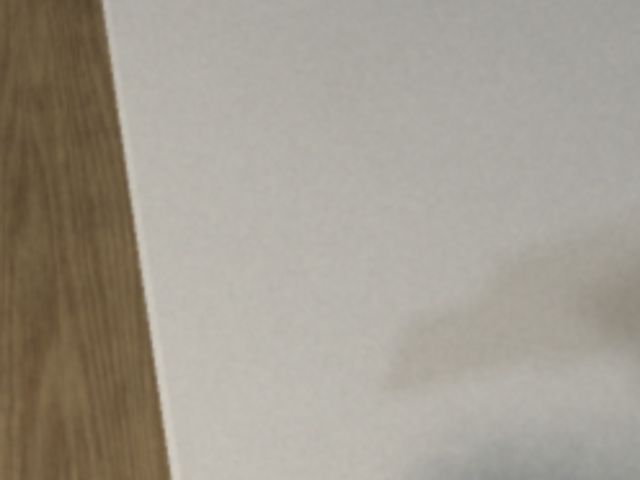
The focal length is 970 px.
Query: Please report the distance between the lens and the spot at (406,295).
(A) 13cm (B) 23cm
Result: (B)
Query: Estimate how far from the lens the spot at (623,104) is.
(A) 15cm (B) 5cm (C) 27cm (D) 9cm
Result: (C)
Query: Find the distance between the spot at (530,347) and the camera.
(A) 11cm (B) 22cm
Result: (B)
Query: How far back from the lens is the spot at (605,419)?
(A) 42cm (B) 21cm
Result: (B)
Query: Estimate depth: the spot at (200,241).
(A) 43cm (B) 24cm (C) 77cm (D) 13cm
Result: (B)
